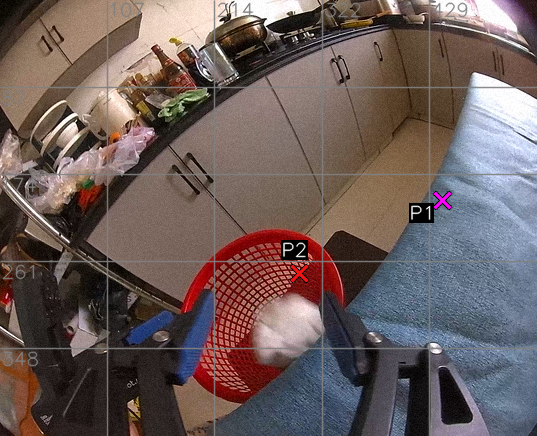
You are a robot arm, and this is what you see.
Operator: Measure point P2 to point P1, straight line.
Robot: roughly 213 mm
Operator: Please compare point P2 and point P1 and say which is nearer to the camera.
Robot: point P1
